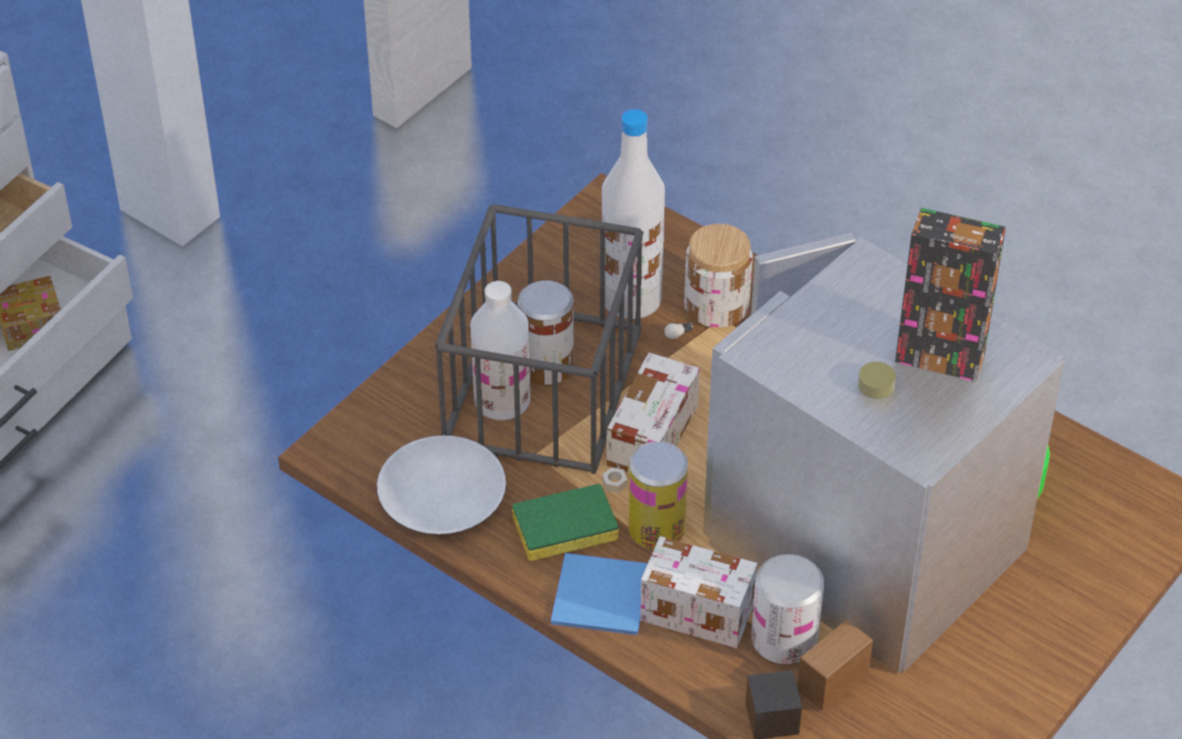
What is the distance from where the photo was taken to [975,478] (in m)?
2.668

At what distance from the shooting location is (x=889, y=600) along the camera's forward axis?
8.980 feet

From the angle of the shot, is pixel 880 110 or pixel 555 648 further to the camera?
pixel 880 110

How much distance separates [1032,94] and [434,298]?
1.196 m

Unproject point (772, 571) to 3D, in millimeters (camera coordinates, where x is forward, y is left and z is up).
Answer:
(2766, -198, -220)

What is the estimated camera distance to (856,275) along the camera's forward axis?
2.785 m

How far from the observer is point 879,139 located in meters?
4.561

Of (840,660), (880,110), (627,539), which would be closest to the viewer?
(840,660)

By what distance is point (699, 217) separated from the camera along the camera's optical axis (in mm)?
4423

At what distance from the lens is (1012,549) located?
2886mm

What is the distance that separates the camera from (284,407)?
162.09 inches

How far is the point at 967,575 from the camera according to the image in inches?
110.61

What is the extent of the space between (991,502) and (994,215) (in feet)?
5.744

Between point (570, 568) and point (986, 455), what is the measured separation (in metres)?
0.521

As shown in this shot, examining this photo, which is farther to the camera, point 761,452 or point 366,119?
point 366,119

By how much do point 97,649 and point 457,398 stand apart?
991mm

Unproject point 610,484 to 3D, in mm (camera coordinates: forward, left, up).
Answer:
(2977, -23, -135)
